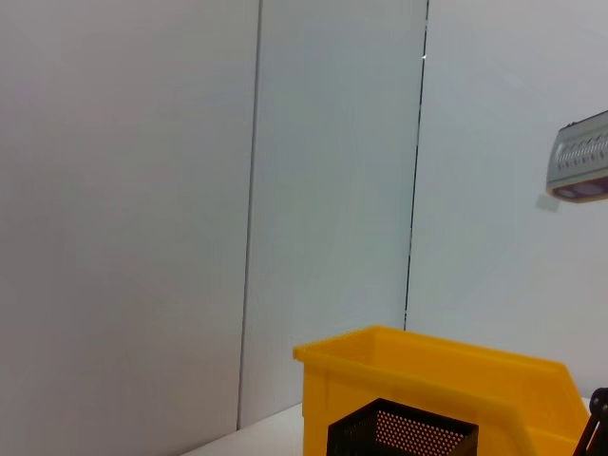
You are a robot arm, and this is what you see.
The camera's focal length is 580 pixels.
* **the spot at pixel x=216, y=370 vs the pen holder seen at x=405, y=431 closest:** pen holder seen at x=405, y=431
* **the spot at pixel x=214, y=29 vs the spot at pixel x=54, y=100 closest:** spot at pixel x=54, y=100
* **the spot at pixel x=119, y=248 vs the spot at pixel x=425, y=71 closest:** spot at pixel x=119, y=248
